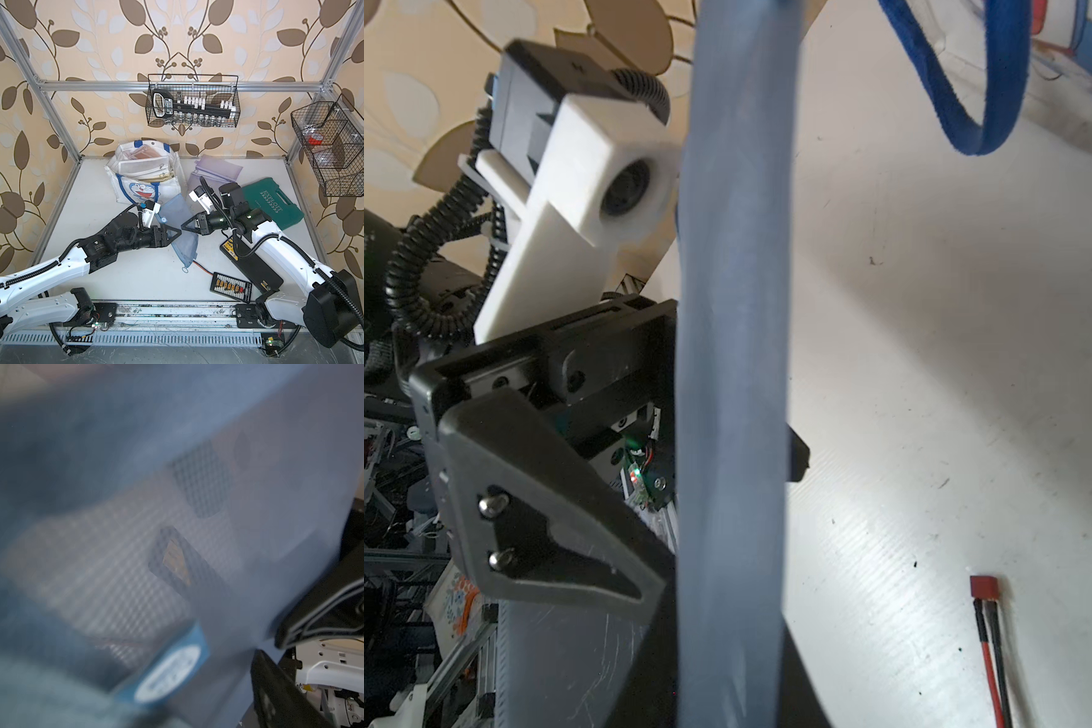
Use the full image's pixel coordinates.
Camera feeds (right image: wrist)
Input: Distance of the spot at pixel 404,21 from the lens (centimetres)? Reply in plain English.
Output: Looking through the camera, the spot at pixel 404,21 is about 47.5 centimetres away.
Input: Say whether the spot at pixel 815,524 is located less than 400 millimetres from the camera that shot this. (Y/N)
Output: Y.
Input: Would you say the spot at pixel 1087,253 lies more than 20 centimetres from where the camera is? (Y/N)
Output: Y.
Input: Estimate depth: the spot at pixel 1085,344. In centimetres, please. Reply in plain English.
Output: Along the camera's viewing axis, the spot at pixel 1085,344 is 24.9 centimetres out.
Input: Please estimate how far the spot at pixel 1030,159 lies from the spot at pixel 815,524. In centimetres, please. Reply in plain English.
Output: In the real scene, the spot at pixel 1030,159 and the spot at pixel 815,524 are separated by 28.5 centimetres, point to point.
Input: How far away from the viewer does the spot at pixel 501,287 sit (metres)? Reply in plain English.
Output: The camera is separated from the spot at pixel 501,287 by 0.138 metres.
